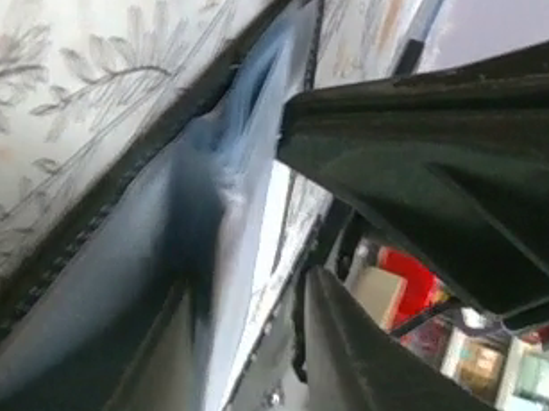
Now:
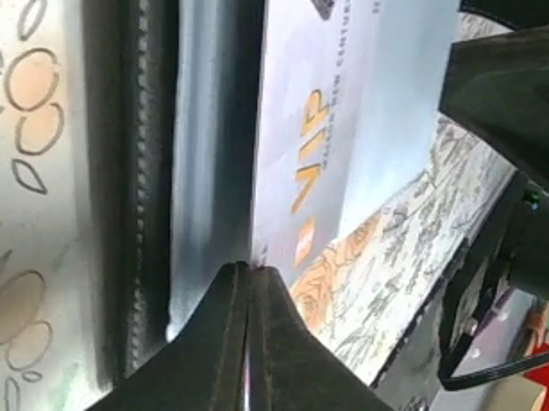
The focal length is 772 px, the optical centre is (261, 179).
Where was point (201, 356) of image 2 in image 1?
on the gripper
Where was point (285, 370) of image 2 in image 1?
on the gripper
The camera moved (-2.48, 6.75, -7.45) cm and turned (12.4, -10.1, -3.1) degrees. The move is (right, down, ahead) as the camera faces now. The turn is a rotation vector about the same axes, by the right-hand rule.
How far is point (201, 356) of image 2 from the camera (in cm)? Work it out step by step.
Same point in image 1: it moves with the camera, so can't triangulate
Depth by eye ≈ 9.5 cm
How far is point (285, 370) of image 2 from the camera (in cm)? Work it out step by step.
Same point in image 1: it moves with the camera, so can't triangulate
Depth by eye ≈ 9.1 cm
